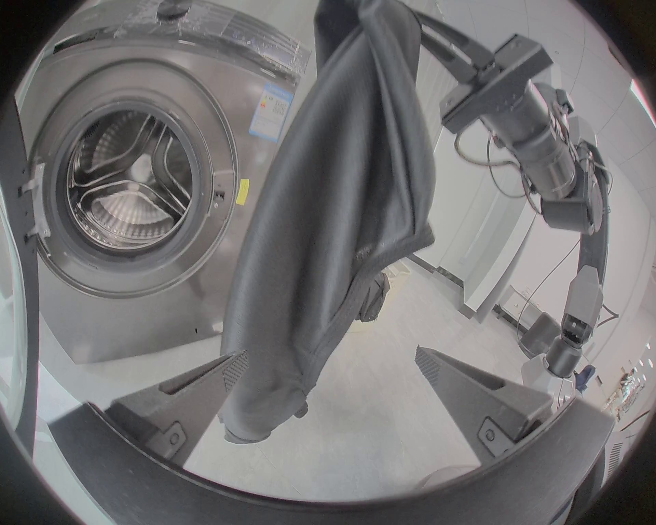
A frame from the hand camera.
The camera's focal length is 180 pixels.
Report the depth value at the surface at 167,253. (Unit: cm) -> about 29.0 centimetres
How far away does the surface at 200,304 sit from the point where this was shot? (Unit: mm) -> about 398 millimetres
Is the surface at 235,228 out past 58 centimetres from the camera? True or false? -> false
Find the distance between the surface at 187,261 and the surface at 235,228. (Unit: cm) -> about 13.5 centimetres
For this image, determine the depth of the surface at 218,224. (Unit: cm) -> about 34.1 centimetres
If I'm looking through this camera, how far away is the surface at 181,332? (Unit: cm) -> about 39.0 centimetres
